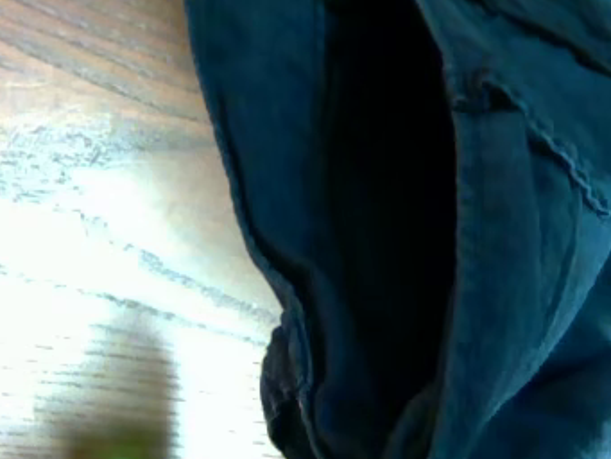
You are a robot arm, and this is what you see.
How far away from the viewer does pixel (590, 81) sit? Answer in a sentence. Pixel (590, 81) is at a depth of 0.218m.
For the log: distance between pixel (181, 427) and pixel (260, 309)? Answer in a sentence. In the real scene, pixel (181, 427) and pixel (260, 309) are separated by 0.068m, point to point.
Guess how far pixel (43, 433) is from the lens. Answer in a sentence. From where the picture was taken, pixel (43, 433) is about 0.258m away.
